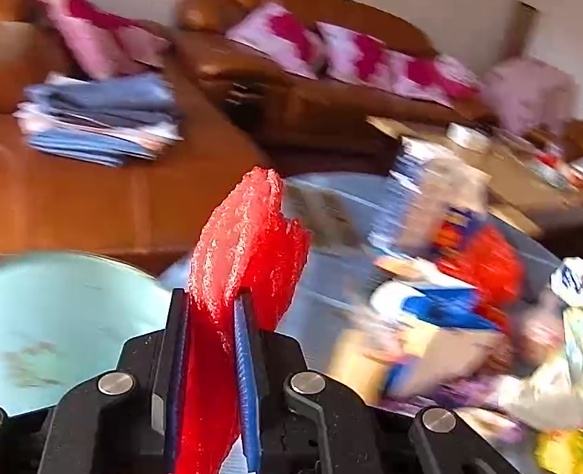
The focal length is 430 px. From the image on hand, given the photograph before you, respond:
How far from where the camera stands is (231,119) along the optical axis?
1.918 m

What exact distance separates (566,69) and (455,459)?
4675 millimetres

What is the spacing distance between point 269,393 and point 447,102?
300.2 cm

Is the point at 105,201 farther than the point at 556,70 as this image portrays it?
No

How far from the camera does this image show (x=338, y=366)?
1.000 feet

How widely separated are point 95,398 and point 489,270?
1.570ft

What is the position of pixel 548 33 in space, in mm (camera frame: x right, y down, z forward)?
(2819, -1971, 3543)

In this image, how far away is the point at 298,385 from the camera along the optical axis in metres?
0.081

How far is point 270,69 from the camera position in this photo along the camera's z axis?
1929mm

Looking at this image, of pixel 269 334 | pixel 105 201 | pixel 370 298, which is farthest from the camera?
pixel 105 201

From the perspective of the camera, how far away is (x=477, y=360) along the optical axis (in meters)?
0.309

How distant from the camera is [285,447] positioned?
6.9cm

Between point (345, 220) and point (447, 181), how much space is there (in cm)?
13.2

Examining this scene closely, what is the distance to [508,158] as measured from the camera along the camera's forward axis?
1.817m

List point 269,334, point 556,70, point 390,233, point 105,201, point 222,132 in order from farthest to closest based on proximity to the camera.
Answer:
1. point 556,70
2. point 222,132
3. point 105,201
4. point 390,233
5. point 269,334

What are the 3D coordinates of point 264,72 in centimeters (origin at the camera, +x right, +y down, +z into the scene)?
(-11.0, -76.1, 189.6)

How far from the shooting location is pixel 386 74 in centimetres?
253.6

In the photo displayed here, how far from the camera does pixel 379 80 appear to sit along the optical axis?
249.3 centimetres

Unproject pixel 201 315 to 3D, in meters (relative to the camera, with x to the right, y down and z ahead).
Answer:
(-0.024, 0.022, 0.115)

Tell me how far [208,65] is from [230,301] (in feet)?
6.125

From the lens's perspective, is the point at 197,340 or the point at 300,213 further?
the point at 300,213

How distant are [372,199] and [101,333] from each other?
38.2 centimetres

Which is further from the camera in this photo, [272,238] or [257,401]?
[272,238]
